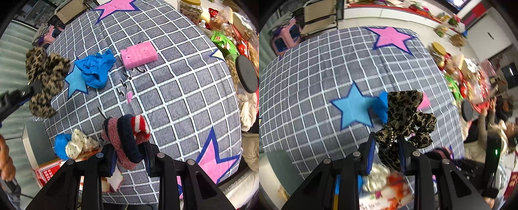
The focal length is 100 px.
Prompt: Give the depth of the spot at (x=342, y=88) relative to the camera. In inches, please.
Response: 9.7

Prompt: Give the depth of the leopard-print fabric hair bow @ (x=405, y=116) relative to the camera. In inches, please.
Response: 4.5

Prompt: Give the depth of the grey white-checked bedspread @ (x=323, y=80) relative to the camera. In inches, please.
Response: 9.2

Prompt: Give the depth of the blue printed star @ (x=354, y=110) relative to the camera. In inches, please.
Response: 9.7

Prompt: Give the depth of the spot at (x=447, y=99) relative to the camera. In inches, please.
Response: 13.3

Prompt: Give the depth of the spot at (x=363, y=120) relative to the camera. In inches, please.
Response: 9.8

